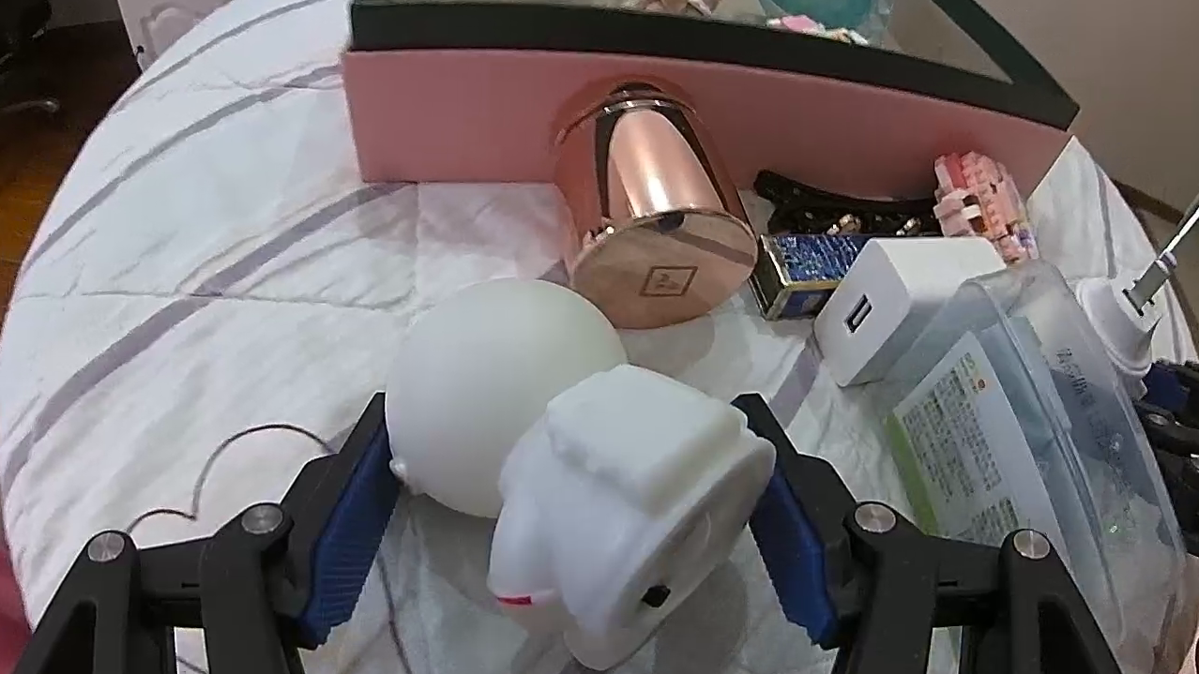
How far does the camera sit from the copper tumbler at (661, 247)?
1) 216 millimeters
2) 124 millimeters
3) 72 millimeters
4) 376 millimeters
2)
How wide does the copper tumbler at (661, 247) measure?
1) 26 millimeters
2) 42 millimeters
2)
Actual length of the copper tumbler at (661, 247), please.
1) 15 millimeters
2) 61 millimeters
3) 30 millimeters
2)
